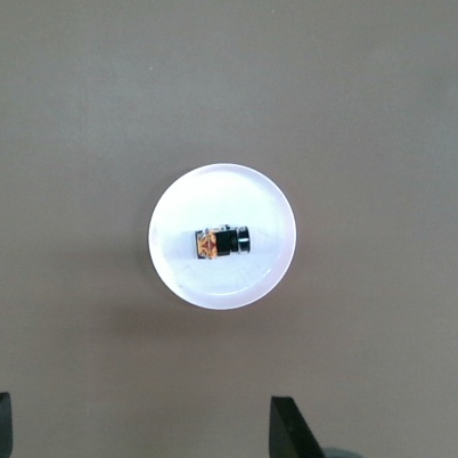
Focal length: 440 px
forward distance from the fingertips along the gripper's pointing direction to the orange switch at pixel (221, 244): 38cm
fingertip-to-orange switch at pixel (221, 244) lateral offset: 7cm to the right
Wrist camera up/down from the tool axis toward the orange switch at pixel (221, 244): Up
